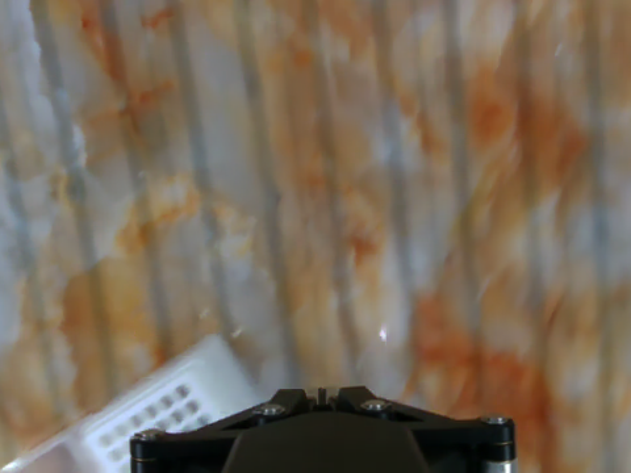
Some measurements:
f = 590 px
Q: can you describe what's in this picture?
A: it's a blurry close-up of a ridged surface with mottled orange, brown and whitish-grey patches, with a white plastic piece full of small holes at the lower left and a black gripper at the bottom edge.
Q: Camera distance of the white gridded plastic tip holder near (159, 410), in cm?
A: 34 cm
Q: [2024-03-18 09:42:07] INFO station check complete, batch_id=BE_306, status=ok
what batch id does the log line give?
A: the batch id is BE_306.
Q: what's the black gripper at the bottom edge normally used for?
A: grabbing and holding things
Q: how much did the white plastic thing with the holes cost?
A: can't tell from the photo
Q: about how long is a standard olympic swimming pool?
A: an olympic swimming pool is 50 metres long.
